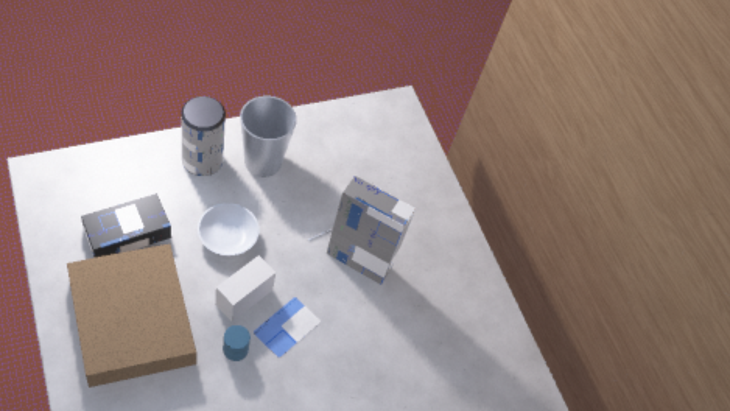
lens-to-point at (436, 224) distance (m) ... 1.4
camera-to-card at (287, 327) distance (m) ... 1.2
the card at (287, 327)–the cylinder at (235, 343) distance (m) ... 0.1
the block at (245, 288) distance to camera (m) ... 1.2
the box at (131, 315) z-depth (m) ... 1.2
